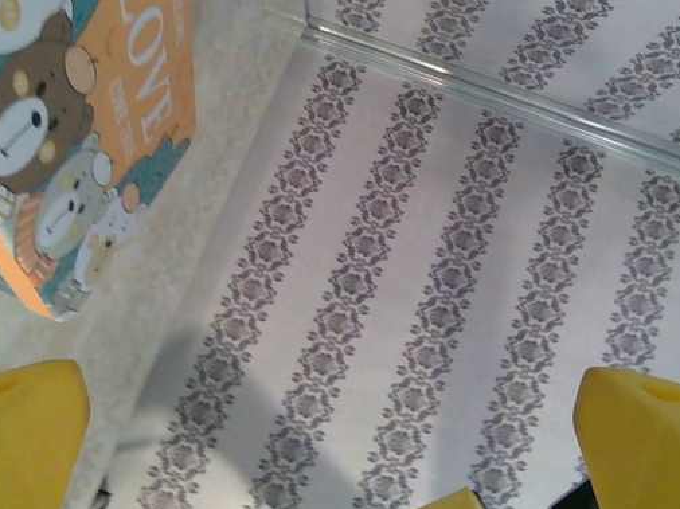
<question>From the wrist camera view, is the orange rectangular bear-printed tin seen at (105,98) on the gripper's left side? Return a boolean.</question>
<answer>true</answer>
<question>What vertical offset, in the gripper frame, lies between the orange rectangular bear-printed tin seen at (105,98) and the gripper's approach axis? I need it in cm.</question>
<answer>up: 1.8 cm</answer>
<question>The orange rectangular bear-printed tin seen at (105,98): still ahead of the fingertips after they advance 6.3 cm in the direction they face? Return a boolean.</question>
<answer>true</answer>
